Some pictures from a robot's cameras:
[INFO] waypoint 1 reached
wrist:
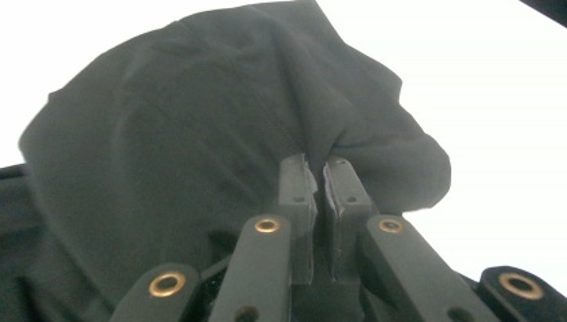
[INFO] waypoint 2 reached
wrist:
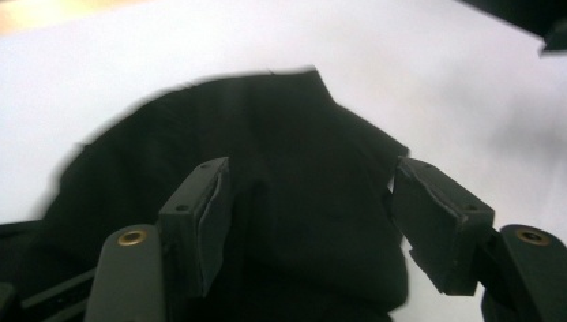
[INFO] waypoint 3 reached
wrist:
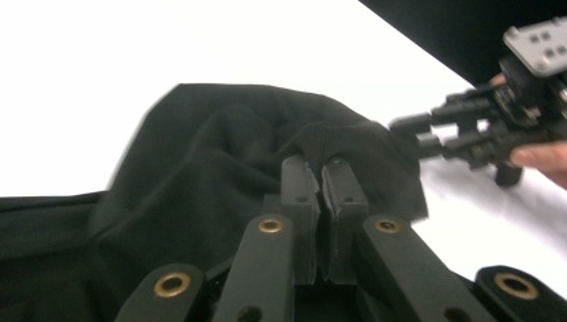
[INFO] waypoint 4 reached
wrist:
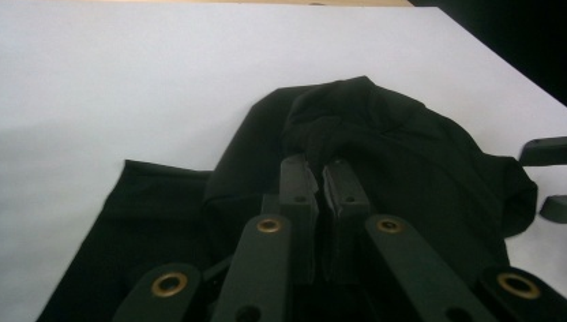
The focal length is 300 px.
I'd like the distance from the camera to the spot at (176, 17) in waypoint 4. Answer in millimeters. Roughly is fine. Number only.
275
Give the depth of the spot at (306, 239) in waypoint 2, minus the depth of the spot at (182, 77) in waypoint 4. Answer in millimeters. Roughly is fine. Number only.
-58
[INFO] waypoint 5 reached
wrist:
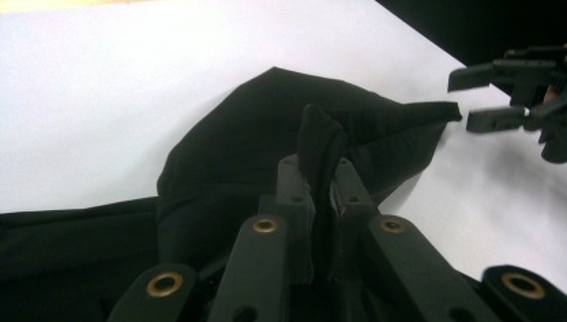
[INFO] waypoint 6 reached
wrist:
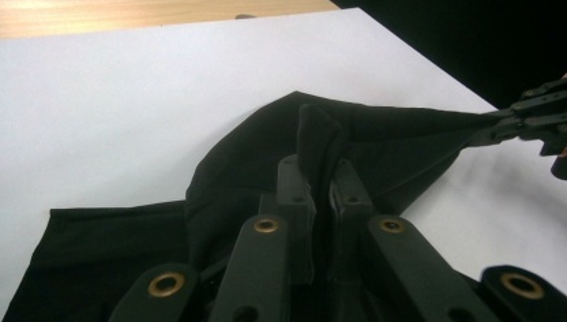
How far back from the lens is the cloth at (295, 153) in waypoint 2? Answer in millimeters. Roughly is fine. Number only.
208
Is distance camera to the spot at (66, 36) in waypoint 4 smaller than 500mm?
Yes
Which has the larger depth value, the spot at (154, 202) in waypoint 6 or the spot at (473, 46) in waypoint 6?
spot at (473, 46) in waypoint 6
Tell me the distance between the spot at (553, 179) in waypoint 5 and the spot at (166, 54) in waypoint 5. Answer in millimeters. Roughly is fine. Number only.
451
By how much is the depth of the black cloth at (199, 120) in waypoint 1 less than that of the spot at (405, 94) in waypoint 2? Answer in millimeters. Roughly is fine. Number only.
114
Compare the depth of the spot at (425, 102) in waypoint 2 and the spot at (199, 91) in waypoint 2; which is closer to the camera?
spot at (199, 91) in waypoint 2
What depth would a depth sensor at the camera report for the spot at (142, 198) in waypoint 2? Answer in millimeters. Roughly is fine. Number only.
175
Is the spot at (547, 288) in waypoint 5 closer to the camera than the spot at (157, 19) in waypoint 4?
Yes
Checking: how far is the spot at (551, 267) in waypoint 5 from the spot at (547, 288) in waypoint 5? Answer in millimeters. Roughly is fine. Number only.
290
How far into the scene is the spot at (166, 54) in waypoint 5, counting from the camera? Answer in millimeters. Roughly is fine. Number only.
269
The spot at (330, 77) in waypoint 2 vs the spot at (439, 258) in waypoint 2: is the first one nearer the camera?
No
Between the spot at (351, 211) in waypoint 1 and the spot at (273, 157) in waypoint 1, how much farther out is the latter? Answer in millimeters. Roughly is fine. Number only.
80
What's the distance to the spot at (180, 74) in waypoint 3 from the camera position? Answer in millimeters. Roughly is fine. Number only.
272
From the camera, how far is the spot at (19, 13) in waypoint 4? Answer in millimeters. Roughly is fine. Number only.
220
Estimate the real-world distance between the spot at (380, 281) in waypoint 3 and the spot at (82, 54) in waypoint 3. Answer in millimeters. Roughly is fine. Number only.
289
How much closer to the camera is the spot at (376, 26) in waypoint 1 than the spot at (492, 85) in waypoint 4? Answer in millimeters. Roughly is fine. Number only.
122
